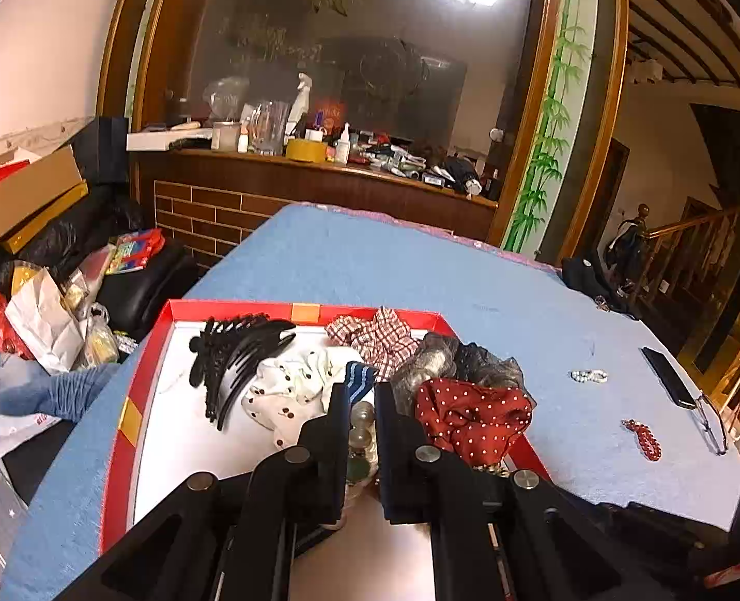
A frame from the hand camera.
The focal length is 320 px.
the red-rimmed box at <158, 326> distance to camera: 21.1 cm
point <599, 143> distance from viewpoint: 67.5 cm
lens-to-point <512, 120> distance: 75.9 cm
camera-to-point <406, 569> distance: 13.0 cm
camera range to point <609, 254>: 236.6 cm
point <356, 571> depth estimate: 12.4 cm
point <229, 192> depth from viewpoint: 82.2 cm
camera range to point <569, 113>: 75.6 cm
